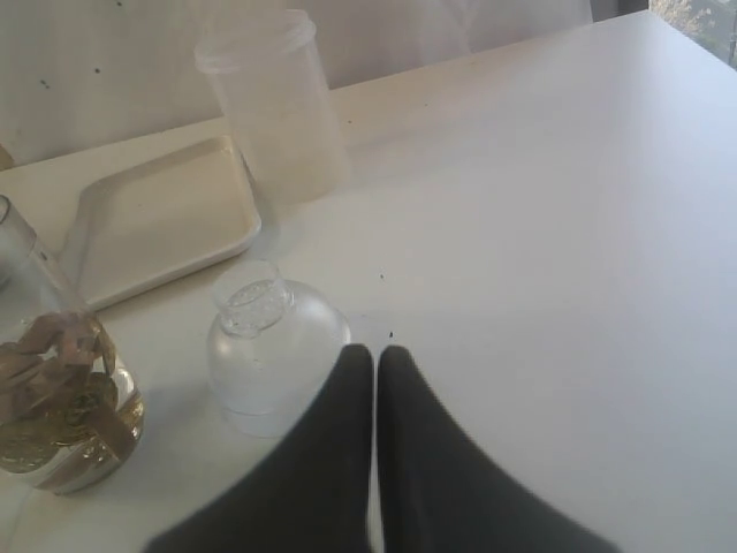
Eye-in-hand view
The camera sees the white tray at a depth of 55.4 cm.
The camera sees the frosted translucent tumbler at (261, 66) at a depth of 43.5 cm.
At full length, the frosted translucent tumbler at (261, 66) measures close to 15.5 cm.
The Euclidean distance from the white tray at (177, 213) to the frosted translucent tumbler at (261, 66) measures 19.0 cm.
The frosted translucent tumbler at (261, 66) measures 8.8 cm across.
